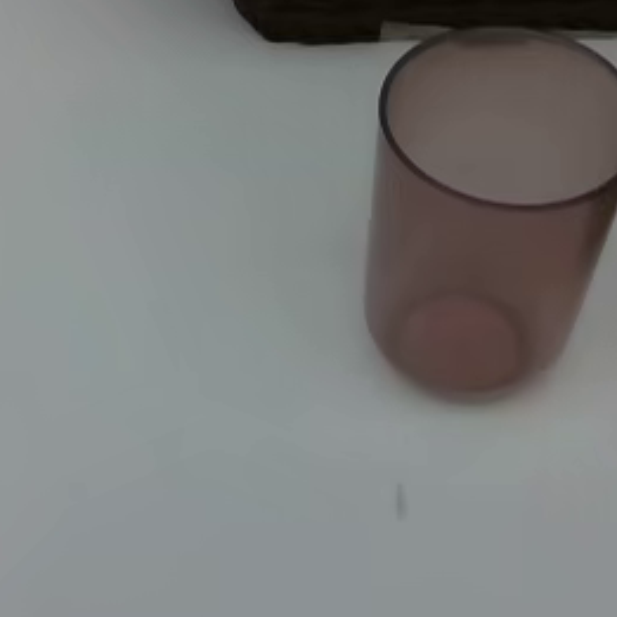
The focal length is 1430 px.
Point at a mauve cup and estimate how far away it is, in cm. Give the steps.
Position in the image: (511, 133)
Edges: (491, 393), (518, 32)
Span in pixels = sqrt((518 - 491)^2 + (393 - 32)^2) = 362 px
Physical span: about 10.5 cm
Depth = focal length * physical span / span in pixels = 1430 * 10.5 / 362 = 41.5 cm
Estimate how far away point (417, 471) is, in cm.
42.4
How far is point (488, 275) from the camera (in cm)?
37.7
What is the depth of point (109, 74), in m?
0.525
